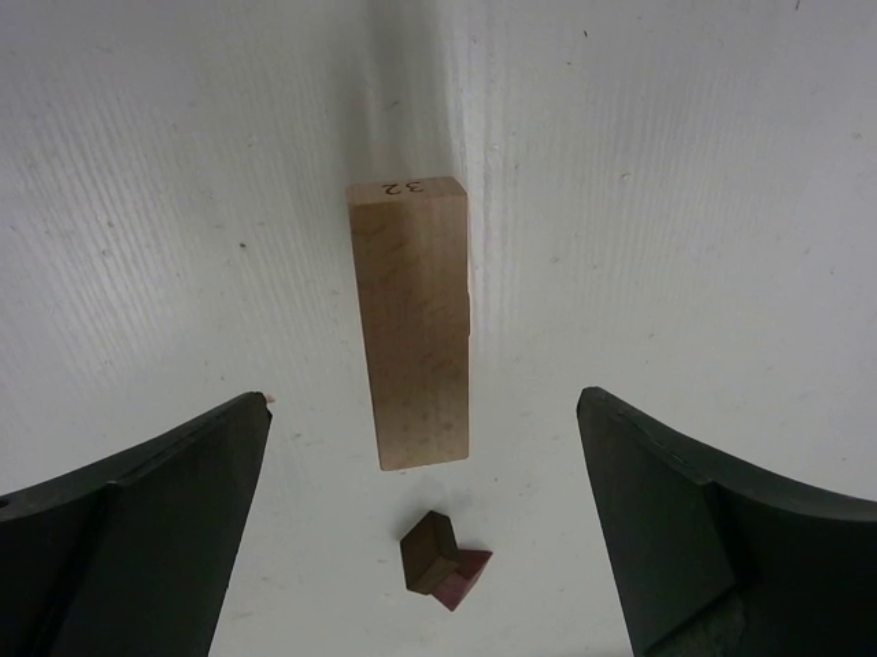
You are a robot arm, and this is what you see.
Tell me the distance from the viewpoint to the light tan wooden bar. Answer in centimetres. -> about 12.4 centimeters
Is the light tan wooden bar's width under 4 centimeters? Yes or no? -> yes
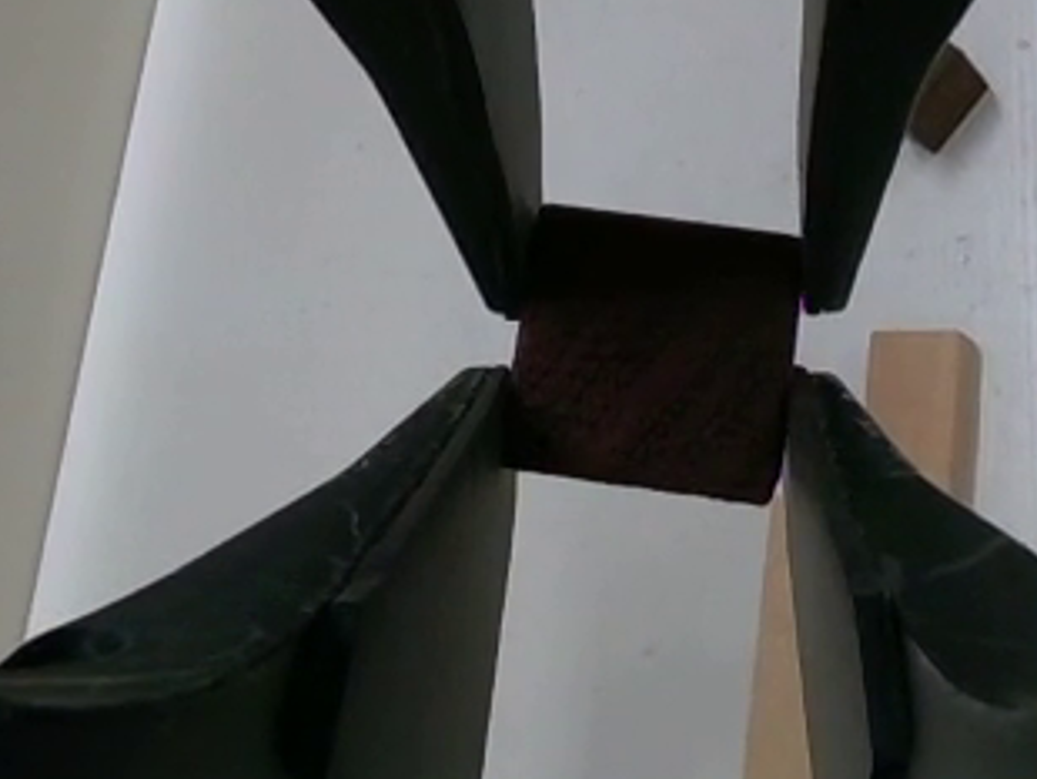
Tell me the distance from the viewpoint to the dark reddish-brown block. Answer in centimetres. -> about 14.0 centimeters
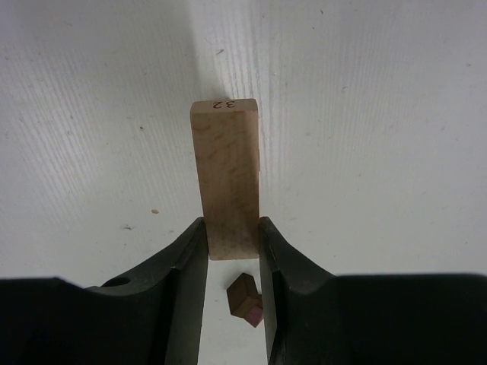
Tell me the distance from the viewpoint to the light tan bar. Answer in centimetres. -> about 11.9 centimeters
